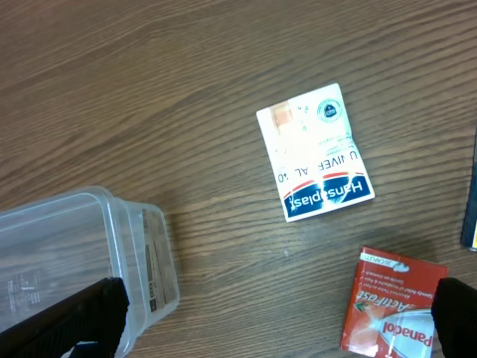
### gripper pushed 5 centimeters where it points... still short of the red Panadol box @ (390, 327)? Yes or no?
Yes

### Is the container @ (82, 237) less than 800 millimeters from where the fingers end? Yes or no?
Yes

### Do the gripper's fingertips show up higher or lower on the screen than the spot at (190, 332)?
Higher

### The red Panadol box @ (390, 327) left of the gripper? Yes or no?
No

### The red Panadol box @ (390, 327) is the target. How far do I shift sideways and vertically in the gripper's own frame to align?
9.2 centimeters right / 14.8 centimeters down

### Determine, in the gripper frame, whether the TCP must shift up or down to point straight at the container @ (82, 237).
Down

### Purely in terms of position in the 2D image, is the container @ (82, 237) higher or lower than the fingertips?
Higher

